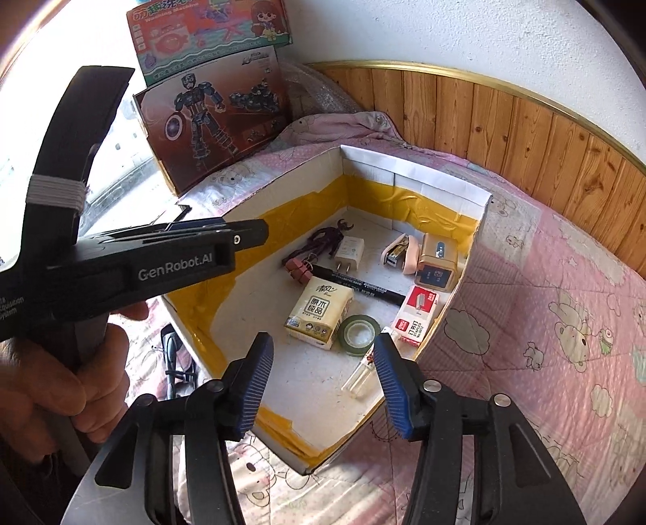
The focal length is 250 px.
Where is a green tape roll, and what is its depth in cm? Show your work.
Pixel: (359, 329)
Edges: (345, 351), (368, 315)
Apparent size = √((368 − 345)² + (351 − 315)²) = 43 px
Real size ≈ 4.8 cm
Depth = focal length × real size / apparent size = 250 × 4.8 / 43 = 27.9 cm
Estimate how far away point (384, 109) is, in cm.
54.6
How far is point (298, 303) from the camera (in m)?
0.280
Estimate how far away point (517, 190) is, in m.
0.407
